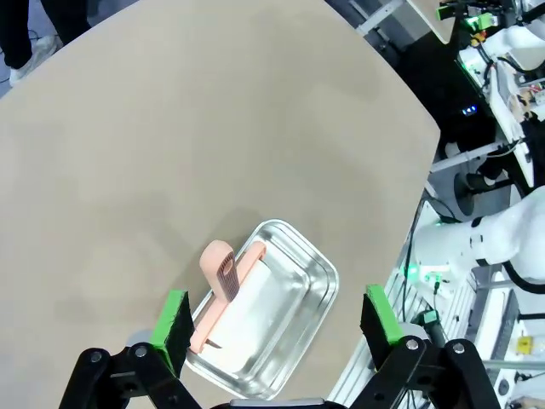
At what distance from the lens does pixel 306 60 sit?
49.7 centimetres

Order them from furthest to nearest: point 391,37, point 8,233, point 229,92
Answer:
1. point 391,37
2. point 229,92
3. point 8,233

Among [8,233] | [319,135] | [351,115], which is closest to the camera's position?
[8,233]

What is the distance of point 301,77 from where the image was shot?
0.483 m

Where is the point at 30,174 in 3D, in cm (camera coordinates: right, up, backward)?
(-27.4, 3.9, -27.3)

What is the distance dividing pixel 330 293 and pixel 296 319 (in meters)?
0.055

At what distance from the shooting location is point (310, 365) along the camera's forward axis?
1.240 ft

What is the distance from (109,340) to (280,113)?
0.376 metres

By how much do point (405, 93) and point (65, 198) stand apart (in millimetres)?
676

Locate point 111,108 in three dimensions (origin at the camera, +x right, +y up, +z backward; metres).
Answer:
(-0.198, 0.124, -0.333)

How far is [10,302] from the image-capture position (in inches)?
9.27

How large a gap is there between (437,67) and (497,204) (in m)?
1.694

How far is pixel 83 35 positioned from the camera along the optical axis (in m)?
0.331

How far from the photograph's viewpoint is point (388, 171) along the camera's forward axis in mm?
526

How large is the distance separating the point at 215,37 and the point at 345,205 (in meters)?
0.329

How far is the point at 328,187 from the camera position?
45.3 centimetres

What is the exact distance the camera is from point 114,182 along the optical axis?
0.319 meters

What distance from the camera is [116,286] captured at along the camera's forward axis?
0.297 metres

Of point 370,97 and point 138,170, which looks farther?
point 370,97

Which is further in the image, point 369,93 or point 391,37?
point 391,37

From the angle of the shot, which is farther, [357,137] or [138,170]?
[357,137]

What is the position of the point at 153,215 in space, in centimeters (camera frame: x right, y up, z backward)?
(-13.4, -0.7, -33.3)

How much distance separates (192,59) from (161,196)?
0.208 m
